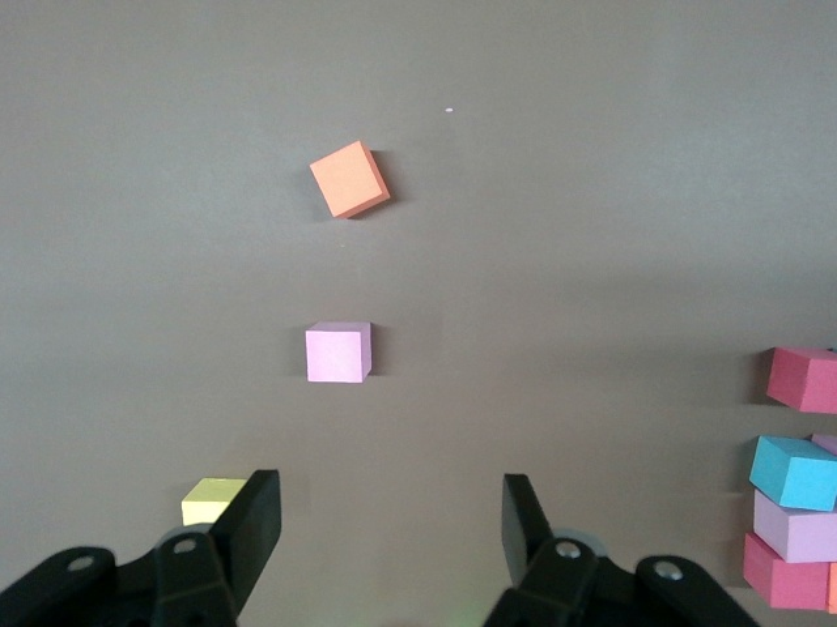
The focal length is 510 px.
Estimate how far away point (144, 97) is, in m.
0.591
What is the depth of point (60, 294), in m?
0.642
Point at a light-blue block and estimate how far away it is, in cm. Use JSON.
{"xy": [794, 470], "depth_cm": 56.3}
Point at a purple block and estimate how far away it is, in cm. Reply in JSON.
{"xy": [801, 534], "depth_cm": 57.2}
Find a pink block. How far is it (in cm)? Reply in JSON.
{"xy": [338, 346], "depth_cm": 57.1}
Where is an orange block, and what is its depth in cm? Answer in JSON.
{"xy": [347, 175], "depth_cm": 53.3}
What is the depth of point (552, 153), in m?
0.575
